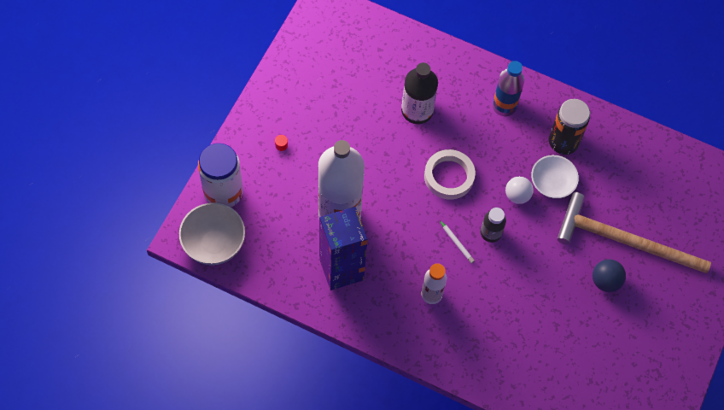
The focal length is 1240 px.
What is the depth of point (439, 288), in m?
2.409
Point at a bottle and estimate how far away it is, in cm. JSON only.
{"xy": [434, 284], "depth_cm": 239.8}
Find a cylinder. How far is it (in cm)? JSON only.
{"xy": [281, 143], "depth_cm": 260.2}
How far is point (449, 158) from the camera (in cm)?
261.3
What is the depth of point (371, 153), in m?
2.625
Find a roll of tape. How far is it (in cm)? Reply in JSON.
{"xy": [451, 157], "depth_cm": 260.9}
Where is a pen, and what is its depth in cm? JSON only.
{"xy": [458, 243], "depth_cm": 253.6}
